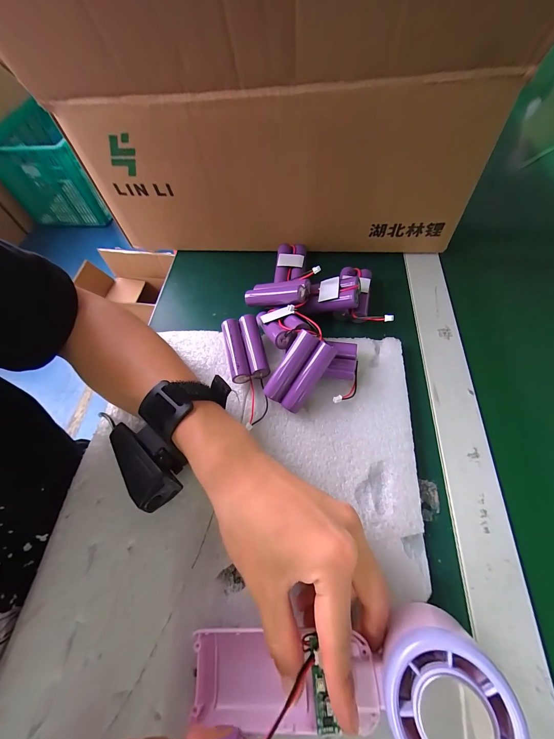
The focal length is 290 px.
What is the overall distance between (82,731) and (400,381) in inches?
12.63

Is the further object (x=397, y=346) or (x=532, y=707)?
(x=397, y=346)

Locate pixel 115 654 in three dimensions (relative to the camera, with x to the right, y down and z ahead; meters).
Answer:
(-0.104, 0.184, 0.185)

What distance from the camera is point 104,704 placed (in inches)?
6.89

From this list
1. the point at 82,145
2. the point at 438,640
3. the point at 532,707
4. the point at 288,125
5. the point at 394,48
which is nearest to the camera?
the point at 438,640

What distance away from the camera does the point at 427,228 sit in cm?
32.6

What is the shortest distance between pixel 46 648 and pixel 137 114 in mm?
416

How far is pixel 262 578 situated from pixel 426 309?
297 mm

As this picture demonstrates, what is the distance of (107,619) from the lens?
0.635 ft

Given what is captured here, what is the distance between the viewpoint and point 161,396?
8.02 inches

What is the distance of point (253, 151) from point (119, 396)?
278 mm

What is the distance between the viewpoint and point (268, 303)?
1.015ft

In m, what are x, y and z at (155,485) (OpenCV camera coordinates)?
(-0.085, 0.081, 0.200)

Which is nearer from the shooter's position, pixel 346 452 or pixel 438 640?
pixel 438 640

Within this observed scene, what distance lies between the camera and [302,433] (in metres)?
0.25

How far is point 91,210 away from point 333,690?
1.96m

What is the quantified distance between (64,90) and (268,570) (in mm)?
397

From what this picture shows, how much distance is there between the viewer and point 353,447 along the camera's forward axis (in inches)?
9.46

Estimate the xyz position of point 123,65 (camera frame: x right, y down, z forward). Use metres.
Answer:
(-0.116, -0.229, 0.216)

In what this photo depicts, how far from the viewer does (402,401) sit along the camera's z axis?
0.26 m

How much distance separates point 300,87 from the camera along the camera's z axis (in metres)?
0.23

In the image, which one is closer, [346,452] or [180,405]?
[180,405]

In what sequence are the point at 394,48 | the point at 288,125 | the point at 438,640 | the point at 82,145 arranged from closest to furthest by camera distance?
the point at 438,640 → the point at 394,48 → the point at 288,125 → the point at 82,145
